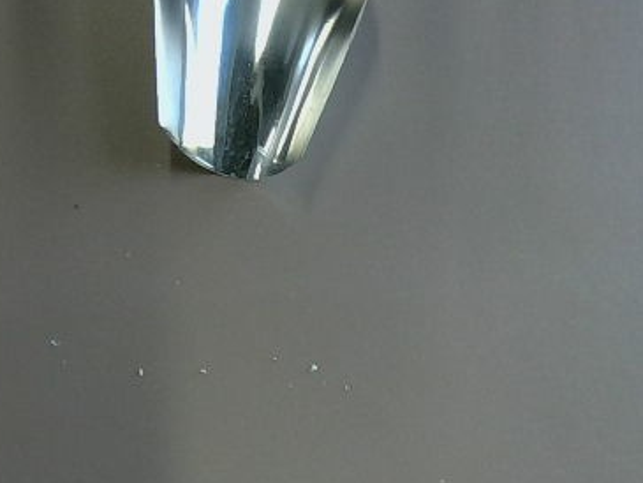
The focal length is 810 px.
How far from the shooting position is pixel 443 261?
0.383 meters

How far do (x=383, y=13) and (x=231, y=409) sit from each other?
20.1 cm

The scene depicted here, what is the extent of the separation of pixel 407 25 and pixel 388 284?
0.124 meters

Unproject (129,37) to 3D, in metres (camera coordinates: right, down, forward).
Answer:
(-0.090, -0.096, 0.395)

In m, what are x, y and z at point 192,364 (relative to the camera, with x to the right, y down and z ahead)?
(-0.060, 0.057, 0.377)

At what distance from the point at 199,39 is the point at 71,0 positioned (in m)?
0.073

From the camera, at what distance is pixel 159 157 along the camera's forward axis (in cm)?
38.8

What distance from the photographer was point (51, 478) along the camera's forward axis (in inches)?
14.57

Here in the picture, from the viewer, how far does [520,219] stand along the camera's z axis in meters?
0.385

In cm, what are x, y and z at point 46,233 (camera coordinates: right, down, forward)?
(-12.8, -0.3, 38.4)

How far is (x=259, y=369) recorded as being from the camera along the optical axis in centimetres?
37.7

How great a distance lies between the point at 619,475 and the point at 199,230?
228mm

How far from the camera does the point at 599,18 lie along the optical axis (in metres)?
0.397

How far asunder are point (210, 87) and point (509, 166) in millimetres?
144

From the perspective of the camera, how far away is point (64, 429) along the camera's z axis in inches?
14.68

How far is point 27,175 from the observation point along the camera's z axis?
15.24 inches

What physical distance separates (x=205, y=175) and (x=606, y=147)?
0.191m

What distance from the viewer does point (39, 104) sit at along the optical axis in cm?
39.1
